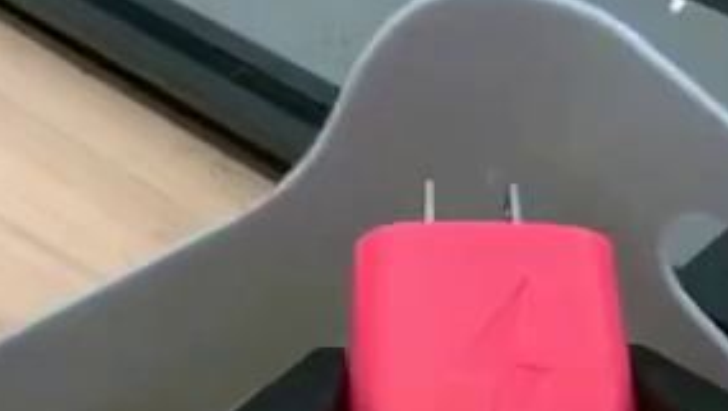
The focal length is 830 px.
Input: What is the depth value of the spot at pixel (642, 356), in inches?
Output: 3.9 inches
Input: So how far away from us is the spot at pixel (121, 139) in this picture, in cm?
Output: 20.2 centimeters
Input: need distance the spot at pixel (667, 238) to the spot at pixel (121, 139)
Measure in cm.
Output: 13.2 centimeters
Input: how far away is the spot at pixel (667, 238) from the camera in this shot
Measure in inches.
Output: 4.8 inches
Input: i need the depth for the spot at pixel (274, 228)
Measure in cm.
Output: 12.7 centimeters
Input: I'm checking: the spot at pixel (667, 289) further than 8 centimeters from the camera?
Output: yes
